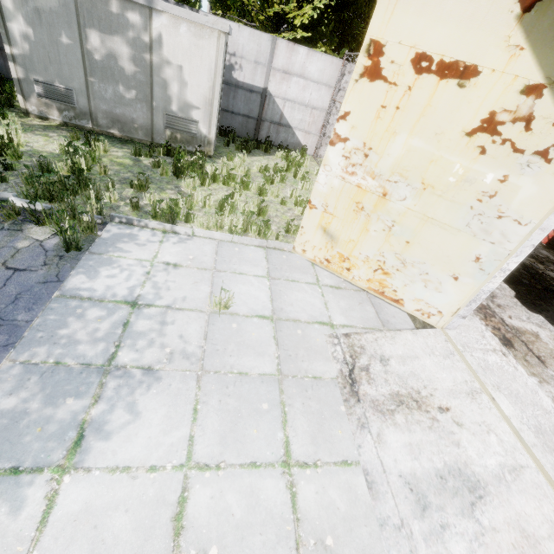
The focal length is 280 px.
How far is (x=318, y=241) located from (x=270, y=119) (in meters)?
9.64

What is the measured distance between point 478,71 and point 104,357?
5.23 m

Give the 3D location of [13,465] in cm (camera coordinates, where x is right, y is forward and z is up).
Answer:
(-218, 229, -156)

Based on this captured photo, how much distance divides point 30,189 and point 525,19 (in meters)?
7.27

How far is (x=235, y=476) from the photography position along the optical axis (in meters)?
2.62

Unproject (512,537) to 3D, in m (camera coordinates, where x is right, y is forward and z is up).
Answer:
(2.20, 2.59, -2.43)

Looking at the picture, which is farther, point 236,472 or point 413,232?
point 413,232

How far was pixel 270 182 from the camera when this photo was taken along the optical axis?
345 inches

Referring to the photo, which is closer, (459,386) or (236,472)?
(236,472)

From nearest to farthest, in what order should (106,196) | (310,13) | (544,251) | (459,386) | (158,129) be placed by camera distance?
(459,386)
(106,196)
(158,129)
(544,251)
(310,13)

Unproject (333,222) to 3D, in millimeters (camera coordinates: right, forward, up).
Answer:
(931, 4551, 903)

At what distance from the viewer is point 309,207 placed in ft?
15.2

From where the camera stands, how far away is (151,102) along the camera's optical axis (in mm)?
8188

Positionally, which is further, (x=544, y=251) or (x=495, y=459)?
(x=544, y=251)

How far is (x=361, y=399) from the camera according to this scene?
3.56 metres

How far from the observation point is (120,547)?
2094mm

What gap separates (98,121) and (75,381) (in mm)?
8606

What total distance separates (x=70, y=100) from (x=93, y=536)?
1024 centimetres

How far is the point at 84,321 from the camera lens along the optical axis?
347cm

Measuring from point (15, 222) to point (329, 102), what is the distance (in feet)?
39.0

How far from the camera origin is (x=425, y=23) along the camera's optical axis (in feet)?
9.96

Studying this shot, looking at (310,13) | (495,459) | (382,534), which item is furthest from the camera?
(310,13)

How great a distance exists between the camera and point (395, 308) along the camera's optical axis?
537 cm
